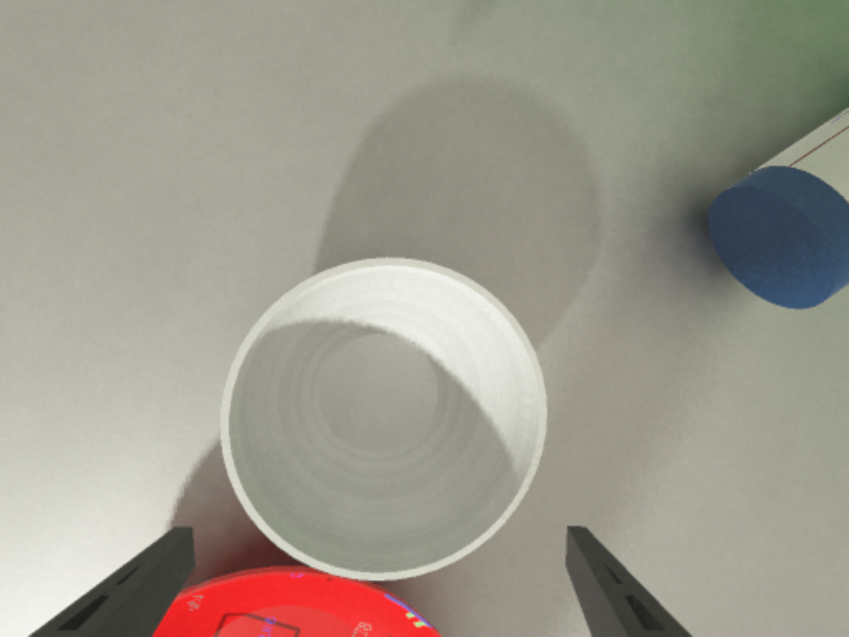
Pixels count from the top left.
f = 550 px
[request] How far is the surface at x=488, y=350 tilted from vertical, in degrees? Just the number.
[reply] 30
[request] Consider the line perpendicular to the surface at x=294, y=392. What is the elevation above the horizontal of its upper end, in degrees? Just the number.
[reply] 44
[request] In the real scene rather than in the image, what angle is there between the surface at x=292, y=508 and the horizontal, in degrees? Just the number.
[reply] 69
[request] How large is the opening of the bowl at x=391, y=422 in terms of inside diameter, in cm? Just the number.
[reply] 10.0
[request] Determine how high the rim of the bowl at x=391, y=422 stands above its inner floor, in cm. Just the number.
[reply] 4.5
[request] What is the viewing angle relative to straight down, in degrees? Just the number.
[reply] 10
